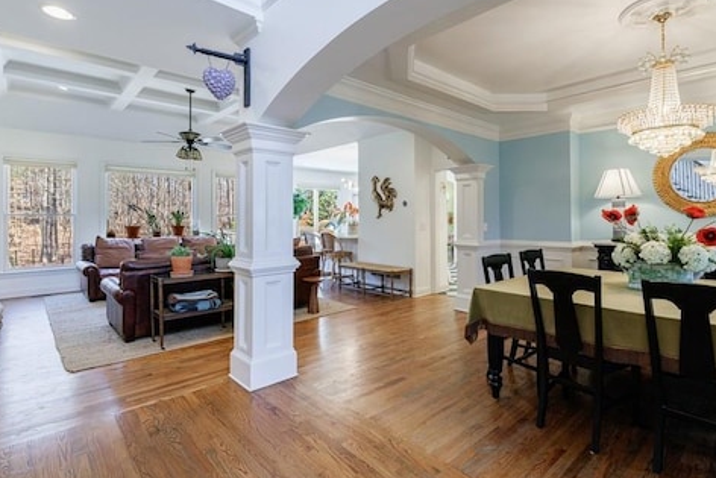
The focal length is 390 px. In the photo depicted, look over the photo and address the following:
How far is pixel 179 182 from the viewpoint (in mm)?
8227

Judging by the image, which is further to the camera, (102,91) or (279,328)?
(102,91)

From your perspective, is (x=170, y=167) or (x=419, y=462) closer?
(x=419, y=462)

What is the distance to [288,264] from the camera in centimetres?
324

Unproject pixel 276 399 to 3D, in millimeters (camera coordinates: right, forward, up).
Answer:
(-545, 2938, -1118)

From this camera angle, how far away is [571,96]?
161 inches

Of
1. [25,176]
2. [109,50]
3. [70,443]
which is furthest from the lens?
[25,176]

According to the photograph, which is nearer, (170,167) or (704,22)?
(704,22)

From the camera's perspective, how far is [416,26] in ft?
6.43

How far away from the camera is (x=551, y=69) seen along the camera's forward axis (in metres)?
3.59

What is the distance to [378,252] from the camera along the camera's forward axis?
23.1 feet

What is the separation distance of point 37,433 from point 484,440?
2651mm

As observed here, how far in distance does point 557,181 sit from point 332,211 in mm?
6812

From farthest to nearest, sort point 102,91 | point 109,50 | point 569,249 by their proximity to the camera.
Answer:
point 102,91 → point 569,249 → point 109,50

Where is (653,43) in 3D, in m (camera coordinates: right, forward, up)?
(2.52, 2.94, 1.67)

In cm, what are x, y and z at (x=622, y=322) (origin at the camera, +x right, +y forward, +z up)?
(145, 201, -45)

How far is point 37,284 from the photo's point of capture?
708 cm

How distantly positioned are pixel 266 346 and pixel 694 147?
475 centimetres

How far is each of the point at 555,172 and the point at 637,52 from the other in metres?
1.86

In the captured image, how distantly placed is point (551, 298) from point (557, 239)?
9.42 ft

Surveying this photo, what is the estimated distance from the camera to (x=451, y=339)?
4088 mm

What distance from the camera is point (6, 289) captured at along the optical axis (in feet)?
22.5

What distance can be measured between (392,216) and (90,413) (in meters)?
4.77
